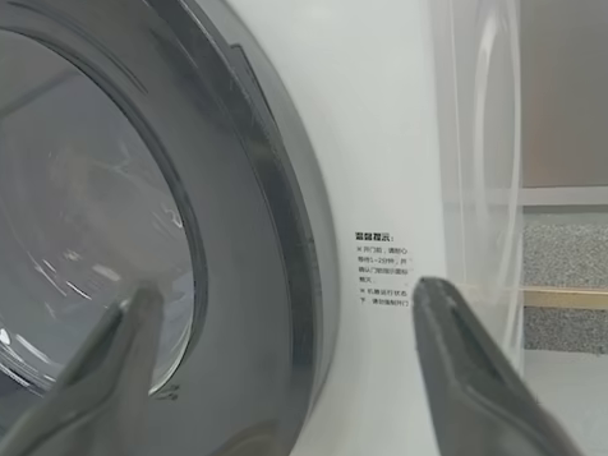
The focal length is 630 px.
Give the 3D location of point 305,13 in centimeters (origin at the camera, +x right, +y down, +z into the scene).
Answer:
(0.1, -11.6, 33.7)

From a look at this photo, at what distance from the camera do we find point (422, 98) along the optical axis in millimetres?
333

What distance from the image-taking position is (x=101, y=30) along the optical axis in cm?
35.5

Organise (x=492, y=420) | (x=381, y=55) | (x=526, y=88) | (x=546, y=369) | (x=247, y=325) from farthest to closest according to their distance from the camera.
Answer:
(x=526, y=88) > (x=546, y=369) > (x=247, y=325) > (x=381, y=55) > (x=492, y=420)

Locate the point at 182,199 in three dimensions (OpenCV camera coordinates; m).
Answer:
(-0.077, -0.018, 0.389)

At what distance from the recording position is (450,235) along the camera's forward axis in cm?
37.2

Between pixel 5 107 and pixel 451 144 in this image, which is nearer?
pixel 451 144

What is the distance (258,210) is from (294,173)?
0.096 ft

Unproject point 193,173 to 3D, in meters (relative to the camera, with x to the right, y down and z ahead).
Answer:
(-0.066, -0.033, 0.372)

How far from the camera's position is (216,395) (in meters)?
0.424

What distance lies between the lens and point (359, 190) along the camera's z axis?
0.363 meters

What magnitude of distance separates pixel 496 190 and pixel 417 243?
208 millimetres

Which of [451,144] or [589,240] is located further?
[589,240]

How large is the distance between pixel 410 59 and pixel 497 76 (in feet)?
0.787

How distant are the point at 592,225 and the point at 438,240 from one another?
94.5cm

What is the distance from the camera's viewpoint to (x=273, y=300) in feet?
1.195

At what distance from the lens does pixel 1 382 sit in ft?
1.772

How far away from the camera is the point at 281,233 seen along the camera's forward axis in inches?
13.56

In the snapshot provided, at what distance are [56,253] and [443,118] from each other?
0.352 metres

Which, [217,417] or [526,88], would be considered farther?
[526,88]

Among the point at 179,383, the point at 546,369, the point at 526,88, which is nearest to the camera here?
the point at 179,383

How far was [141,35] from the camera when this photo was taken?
34.0cm

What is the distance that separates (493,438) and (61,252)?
0.504 meters
